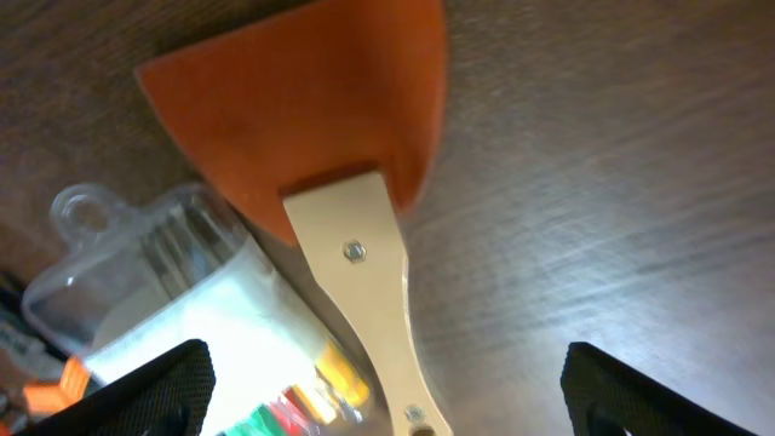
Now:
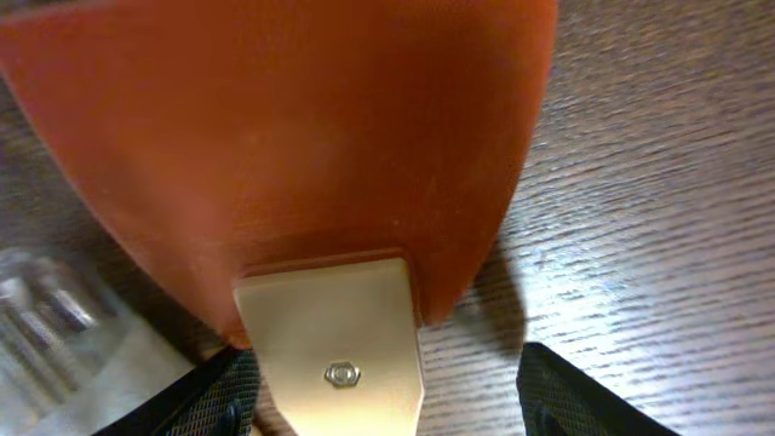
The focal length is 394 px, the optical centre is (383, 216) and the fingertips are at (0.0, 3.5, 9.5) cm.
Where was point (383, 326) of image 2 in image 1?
[374, 215]
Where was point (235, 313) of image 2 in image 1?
[288, 222]
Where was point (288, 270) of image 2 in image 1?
[312, 187]
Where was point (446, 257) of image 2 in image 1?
[405, 165]
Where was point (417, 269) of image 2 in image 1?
[387, 179]
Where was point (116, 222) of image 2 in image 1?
[209, 167]
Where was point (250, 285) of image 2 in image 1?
[288, 198]
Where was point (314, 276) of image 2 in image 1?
[324, 186]
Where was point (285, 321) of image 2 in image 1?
[311, 217]
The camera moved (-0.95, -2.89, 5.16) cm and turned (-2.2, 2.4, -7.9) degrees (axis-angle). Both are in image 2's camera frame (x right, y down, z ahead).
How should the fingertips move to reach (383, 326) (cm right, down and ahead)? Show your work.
Match in image 1: (374, 215)
Lens distortion: small
Without the rotation = (374, 215) rotated by (2.2, -2.4, 7.9) degrees = (359, 198)
Disparity in y = 198 - 326 = -128 px
Pixels from centre = 198 - 216 = -18 px
Depth = (focal length * move down - pixels from centre * move ahead) / disparity = (394 * (-2.89) - (-18) * 5.16) / (-128) = (-1138.66 - (-92.88)) / (-128) = -1045.78 / (-128) = 8.2 cm
Right of the camera = (x - centre x) * depth / focal length = (383 - 383) * 8.2 / 394 = 0.0 cm
Down from the camera = (y - centre y) * depth / focal length = (326 - 216) * 8.2 / 394 = 2.3 cm
From the fingertips = (right, down, depth) - fingertips = (0.0, 2.3, 8.2) - (0.0, 3.5, 9.5) = (0.0, -1.2, -1.3) cm
Would the fingertips close on that exact spot? maybe
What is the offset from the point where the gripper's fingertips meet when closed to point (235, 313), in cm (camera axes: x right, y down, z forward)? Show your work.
Match in image 1: (288, 222)
Lens distortion: small
Without the rotation = (288, 222) rotated by (2.2, -2.4, 7.9) degrees = (271, 192)
Disparity in y = 192 - 313 = -121 px
Pixels from centre = 192 - 216 = -24 px
Depth = (focal length * move down - pixels from centre * move ahead) / disparity = (394 * (-2.89) - (-24) * 5.16) / (-121) = (-1138.66 - (-123.84)) / (-121) = -1014.82 / (-121) = 8.4 cm
Right of the camera = (x - centre x) * depth / focal length = (235 - 383) * 8.4 / 394 = -3.2 cm
Down from the camera = (y - centre y) * depth / focal length = (313 - 216) * 8.4 / 394 = 2.1 cm
From the fingertips = (right, down, depth) - fingertips = (-3.2, 2.1, 8.4) - (0.0, 3.5, 9.5) = (-3.2, -1.4, -1.1) cm
Would the fingertips close on that exact spot? maybe
